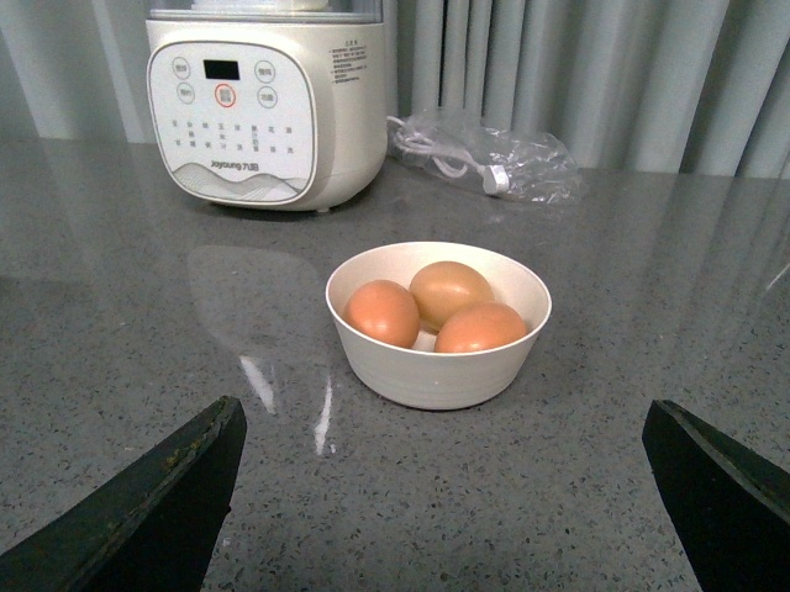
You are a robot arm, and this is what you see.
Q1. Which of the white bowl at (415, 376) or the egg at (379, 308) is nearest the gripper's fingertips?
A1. the white bowl

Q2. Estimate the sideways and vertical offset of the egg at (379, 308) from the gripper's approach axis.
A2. 17 mm left, then 63 mm down

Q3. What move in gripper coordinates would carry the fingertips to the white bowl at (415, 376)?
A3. 1 mm right, then 74 mm down, then 104 mm forward

